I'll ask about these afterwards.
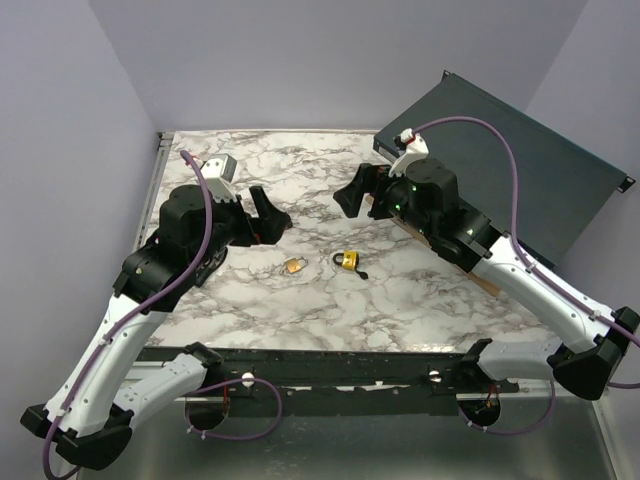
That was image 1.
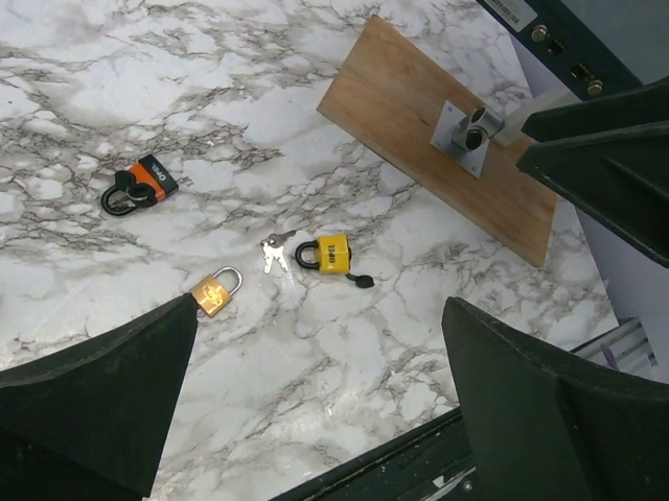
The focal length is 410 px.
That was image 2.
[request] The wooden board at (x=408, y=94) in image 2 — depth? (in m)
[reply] 0.632
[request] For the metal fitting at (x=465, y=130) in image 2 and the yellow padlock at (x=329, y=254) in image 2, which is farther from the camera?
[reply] metal fitting
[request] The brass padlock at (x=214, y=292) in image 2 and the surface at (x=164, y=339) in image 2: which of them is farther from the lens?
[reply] brass padlock at (x=214, y=292) in image 2
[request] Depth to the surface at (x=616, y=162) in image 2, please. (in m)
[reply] 0.180
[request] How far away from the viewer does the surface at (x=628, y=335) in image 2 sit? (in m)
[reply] 0.736
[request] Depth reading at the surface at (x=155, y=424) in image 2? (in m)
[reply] 0.116
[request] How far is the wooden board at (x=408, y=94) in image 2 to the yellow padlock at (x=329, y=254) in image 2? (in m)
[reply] 0.311
